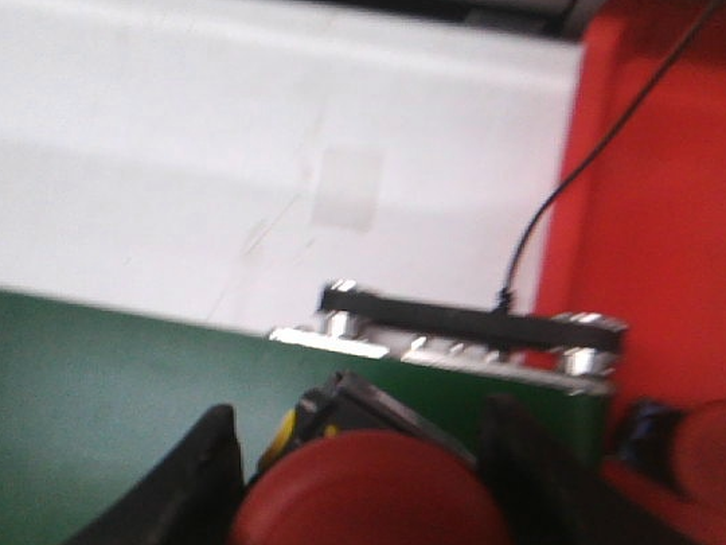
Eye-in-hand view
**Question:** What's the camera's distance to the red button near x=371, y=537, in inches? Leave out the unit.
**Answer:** 3.4

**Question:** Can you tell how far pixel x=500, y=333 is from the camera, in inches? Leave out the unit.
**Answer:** 9.5

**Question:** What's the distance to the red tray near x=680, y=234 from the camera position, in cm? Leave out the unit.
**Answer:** 30.9

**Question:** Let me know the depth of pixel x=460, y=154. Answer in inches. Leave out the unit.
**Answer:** 12.8

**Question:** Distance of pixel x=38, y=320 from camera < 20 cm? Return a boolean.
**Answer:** False

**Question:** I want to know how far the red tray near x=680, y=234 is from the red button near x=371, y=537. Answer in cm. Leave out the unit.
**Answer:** 27.3

